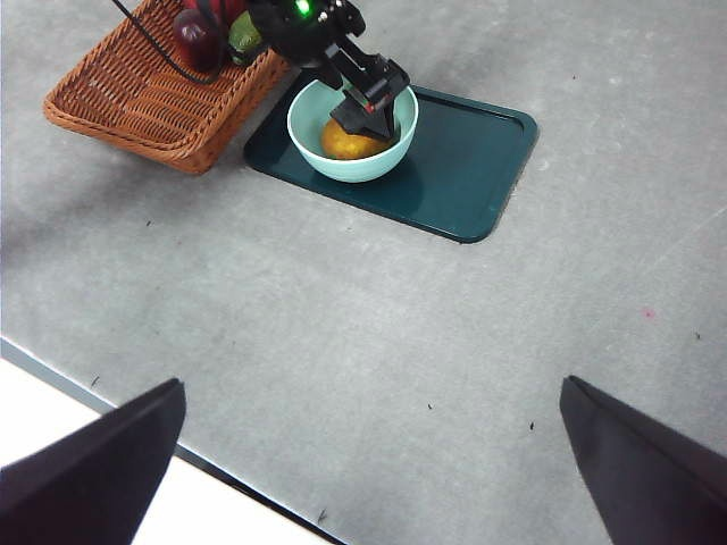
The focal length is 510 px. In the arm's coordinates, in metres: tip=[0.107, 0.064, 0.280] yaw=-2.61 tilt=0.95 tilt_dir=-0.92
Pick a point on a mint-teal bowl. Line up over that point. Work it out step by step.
Mint-teal bowl: pixel (309, 112)
Where the gripper would land: (431, 525)
Error right in the picture ≈ -0.093 m
Error up in the picture ≈ 0.346 m
Picture right, in the arm's axes = (cos(yaw), sin(yaw)) = (cos(-2.61), sin(-2.61)) = (-0.862, -0.507)
Picture up, in the arm's axes = (-sin(yaw), cos(yaw)) = (0.507, -0.862)
Move = error right × picture right + error up × picture up = -0.093 × (-0.862, -0.507) + 0.346 × (0.507, -0.862) = (0.256, -0.251) m
New position = tip + move = (0.107, 0.064) + (0.256, -0.251) = (0.363, -0.187) m
Length of the move = √(0.256² + (-0.251)²) = 0.359 m
Lined up before moving (within 0.02 m)? 0.359 ≥ 0.02, so no
